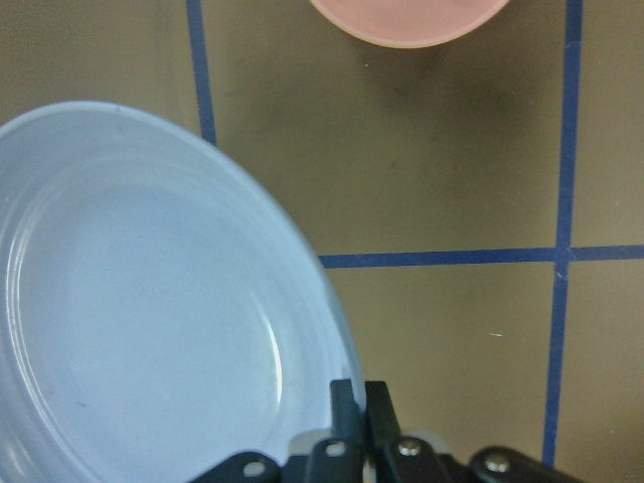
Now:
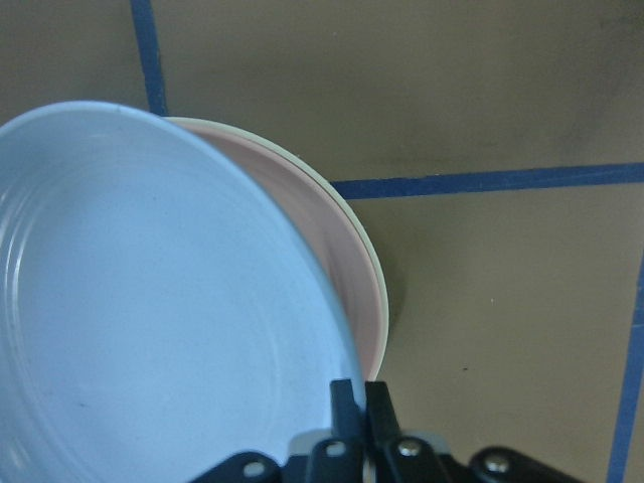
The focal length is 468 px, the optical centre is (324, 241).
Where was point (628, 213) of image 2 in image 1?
hidden
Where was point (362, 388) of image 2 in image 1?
on the gripper
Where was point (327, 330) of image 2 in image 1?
moved
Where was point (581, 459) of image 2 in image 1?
hidden
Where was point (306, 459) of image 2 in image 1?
on the gripper
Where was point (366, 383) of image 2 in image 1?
on the gripper
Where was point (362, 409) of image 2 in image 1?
on the gripper
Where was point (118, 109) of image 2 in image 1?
moved
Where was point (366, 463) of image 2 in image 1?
on the gripper
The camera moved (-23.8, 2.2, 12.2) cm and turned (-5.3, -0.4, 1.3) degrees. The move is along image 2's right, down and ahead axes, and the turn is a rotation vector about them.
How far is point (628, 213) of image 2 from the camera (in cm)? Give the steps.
Match in image 1: hidden, so can't triangulate
Depth by eye ≈ 23.1 cm
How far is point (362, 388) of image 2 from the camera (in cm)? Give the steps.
Match in image 1: it moves with the camera, so can't triangulate
Depth by eye ≈ 14.6 cm
